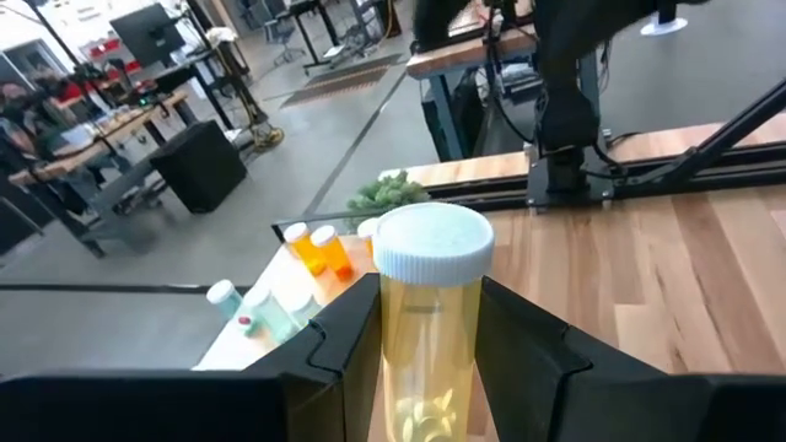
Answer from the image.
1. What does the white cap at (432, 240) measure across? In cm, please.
2.6
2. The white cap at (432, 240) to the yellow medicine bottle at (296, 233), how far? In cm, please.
37.1
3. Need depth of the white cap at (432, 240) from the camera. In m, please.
0.087
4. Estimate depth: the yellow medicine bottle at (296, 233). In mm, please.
439
